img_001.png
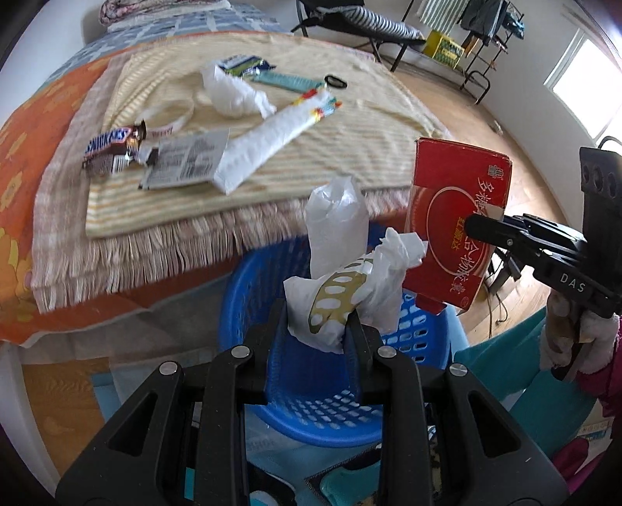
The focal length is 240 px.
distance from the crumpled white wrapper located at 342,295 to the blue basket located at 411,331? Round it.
24 cm

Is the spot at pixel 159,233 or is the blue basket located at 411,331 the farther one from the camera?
the blue basket located at 411,331

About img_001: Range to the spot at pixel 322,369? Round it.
39 cm

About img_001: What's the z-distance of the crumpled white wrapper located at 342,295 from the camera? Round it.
10 cm

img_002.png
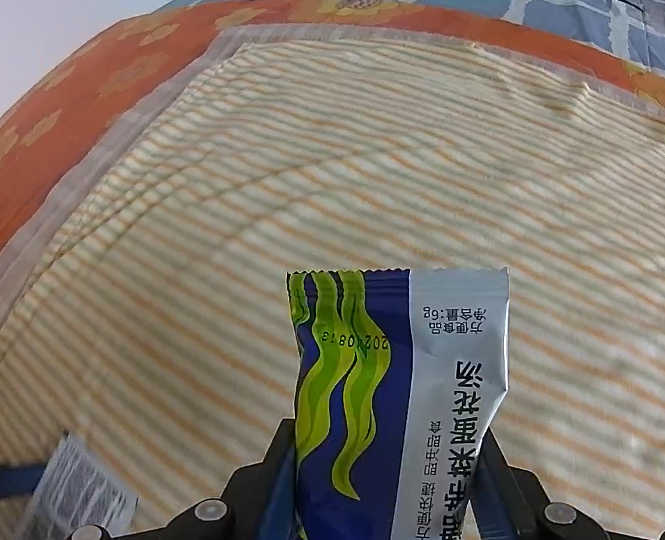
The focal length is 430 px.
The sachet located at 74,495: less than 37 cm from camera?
yes

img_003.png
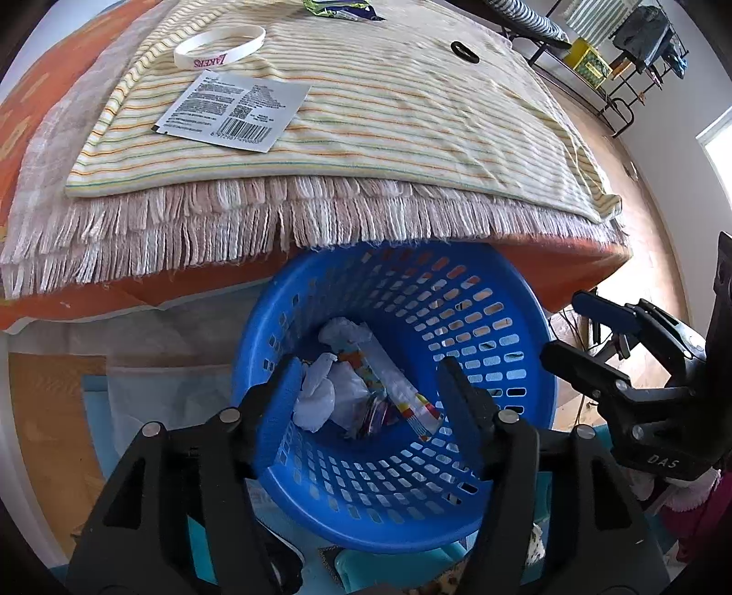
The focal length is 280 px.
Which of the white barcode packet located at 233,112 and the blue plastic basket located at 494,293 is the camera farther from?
the blue plastic basket

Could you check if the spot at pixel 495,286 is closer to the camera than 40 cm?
yes

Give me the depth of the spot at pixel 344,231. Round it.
12 cm

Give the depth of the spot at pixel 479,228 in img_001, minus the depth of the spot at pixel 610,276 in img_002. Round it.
-4 cm

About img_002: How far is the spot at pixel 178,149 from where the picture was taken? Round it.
29 cm

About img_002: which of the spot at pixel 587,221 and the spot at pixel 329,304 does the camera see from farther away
the spot at pixel 587,221

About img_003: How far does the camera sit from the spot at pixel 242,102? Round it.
12 cm

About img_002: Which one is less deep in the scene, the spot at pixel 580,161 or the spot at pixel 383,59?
the spot at pixel 580,161

